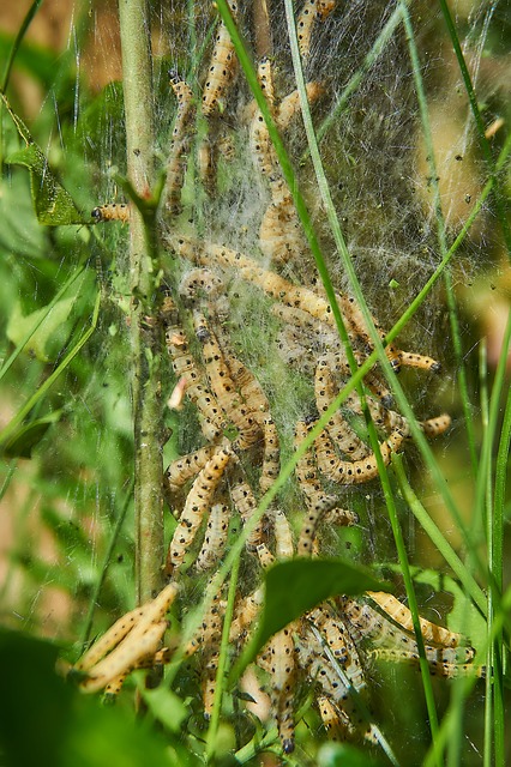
**What's the camera's distance to the green leaf @ (302, 595)? Reply in plain English.**
It's about 12.3 centimetres away.

**Please give distance of the green leaf @ (302, 595) from the spot at pixel (148, 472). Reply in plain English.**
The distance is about 5.8 centimetres.

**Checking: how far is the spot at pixel (148, 472) from my camera right now? Reply in plain English.**
17.5 centimetres from the camera.

**Could you estimate how far the spot at pixel (311, 626) is from the camera? Reply in plain English.**
About 17.6 centimetres.

**How far back from the lens is the spot at pixel (143, 321)? Reply in plain English.**
Roughly 18.2 centimetres from the viewpoint.

